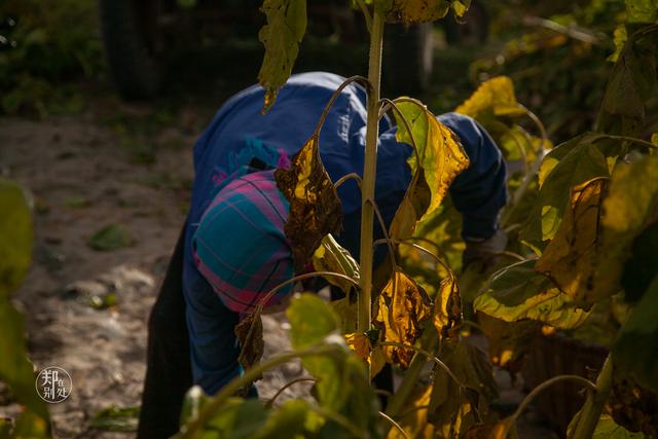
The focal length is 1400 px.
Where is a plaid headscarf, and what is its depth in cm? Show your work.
Position in the image: (245, 242)
Opposite edges: (242, 312), (249, 174)
Apparent size = √((249 - 242)² + (312 - 174)²) = 138 px
Physical size ≈ 35.5 cm
Depth = focal length · physical size / apparent size = 1400 · 35.5 / 138 = 360.1 cm
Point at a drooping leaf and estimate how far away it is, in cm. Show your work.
Position in the image: (431, 162)
Opposite edges: (408, 236), (431, 113)
Apparent size = √((431 - 408)² + (236 - 113)²) = 125 px
Physical size ≈ 26.7 cm
Depth = focal length · physical size / apparent size = 1400 · 26.7 / 125 = 299.0 cm
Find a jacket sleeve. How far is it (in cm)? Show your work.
Position in the image: (477, 179)
Opposite edges: (470, 117), (485, 239)
Apparent size = √((485 - 470)² + (239 - 117)²) = 123 px
Physical size ≈ 35.3 cm
Depth = focal length · physical size / apparent size = 1400 · 35.3 / 123 = 401.8 cm
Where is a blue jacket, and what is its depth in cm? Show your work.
Position in the image: (340, 158)
Opposite edges: (186, 254), (461, 115)
Apparent size = √((461 - 186)² + (254 - 115)²) = 308 px
Physical size ≈ 89.4 cm
Depth = focal length · physical size / apparent size = 1400 · 89.4 / 308 = 406.4 cm
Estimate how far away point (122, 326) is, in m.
5.827
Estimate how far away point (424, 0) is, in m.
2.770
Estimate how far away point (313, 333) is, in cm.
235.8
